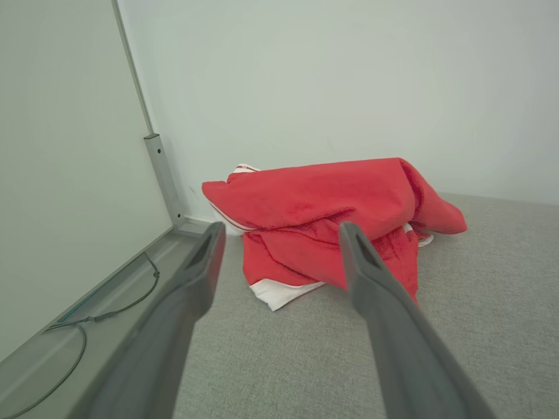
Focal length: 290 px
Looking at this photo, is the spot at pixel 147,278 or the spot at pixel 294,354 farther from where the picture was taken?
the spot at pixel 147,278
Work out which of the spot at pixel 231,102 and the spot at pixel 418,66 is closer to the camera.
the spot at pixel 418,66
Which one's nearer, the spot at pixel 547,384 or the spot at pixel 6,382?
the spot at pixel 547,384
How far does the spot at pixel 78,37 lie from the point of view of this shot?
~21.7 in
